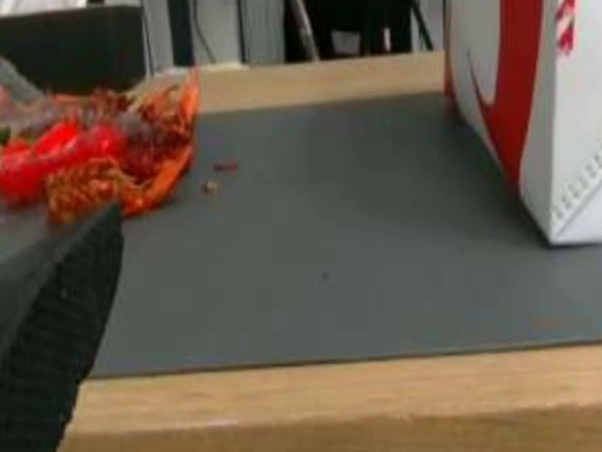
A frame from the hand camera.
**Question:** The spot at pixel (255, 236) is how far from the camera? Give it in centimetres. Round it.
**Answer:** 35 cm

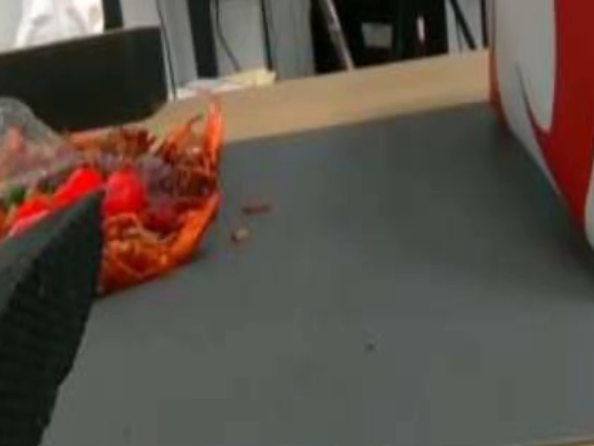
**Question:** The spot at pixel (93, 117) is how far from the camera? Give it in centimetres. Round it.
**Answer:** 78 cm

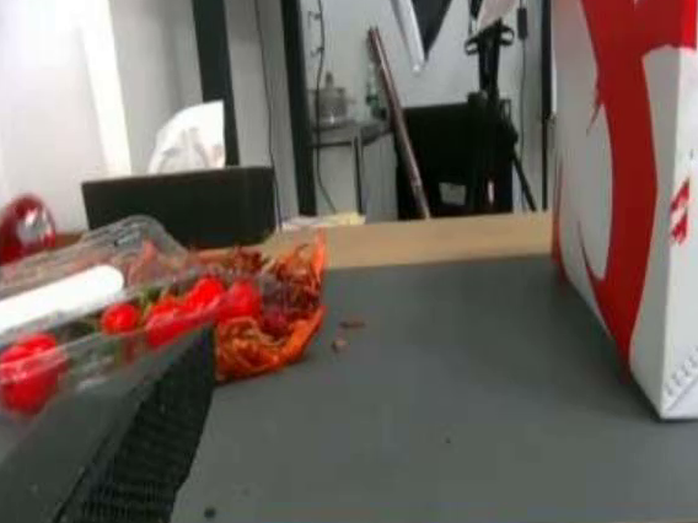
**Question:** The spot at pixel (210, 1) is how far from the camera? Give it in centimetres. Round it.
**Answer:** 98 cm

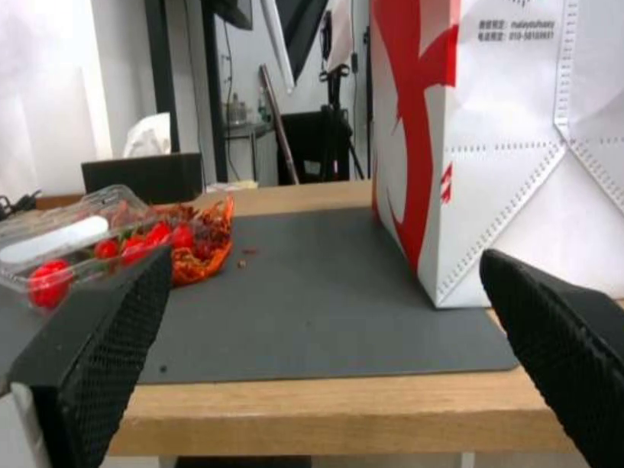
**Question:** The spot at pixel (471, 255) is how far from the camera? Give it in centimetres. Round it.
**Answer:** 29 cm

